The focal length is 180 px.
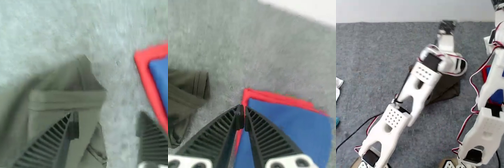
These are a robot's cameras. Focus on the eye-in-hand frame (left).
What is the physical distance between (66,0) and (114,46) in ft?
0.300

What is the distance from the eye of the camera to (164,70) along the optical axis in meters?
0.230

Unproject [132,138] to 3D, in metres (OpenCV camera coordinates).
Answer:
(0.064, 0.073, 0.236)

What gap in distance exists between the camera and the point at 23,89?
21.4 cm

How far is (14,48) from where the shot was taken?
22.4 centimetres

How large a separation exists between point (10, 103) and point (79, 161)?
0.100 m

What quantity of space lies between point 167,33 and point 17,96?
9.44 inches

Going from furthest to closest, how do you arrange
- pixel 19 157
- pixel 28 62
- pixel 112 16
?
1. pixel 112 16
2. pixel 28 62
3. pixel 19 157

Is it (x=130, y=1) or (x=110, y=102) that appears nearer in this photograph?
(x=110, y=102)

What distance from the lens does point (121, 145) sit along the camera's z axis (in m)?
0.231

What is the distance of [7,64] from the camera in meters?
0.218

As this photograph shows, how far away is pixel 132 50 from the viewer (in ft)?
0.854

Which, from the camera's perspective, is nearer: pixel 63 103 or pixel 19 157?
pixel 19 157

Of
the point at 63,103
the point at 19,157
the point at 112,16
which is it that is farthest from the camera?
the point at 112,16

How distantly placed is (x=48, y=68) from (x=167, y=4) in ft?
0.727

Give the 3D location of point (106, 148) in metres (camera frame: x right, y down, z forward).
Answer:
(0.029, 0.082, 0.226)

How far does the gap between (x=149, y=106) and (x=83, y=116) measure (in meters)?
0.116

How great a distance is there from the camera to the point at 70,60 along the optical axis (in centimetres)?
23.7

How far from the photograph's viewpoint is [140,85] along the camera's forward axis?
0.253 metres

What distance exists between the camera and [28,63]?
0.735 ft

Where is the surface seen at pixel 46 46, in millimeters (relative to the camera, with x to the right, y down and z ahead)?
(-48, -49, 234)

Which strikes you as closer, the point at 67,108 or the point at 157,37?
the point at 67,108
